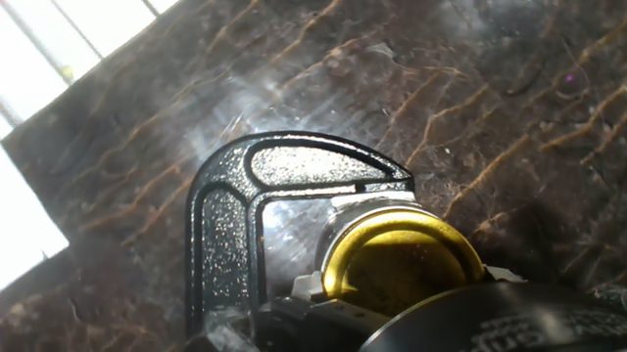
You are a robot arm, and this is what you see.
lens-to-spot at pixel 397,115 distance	11.3 in.
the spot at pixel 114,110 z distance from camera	11.2 in.
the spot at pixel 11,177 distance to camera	11.0 in.
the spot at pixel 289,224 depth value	11.0 in.
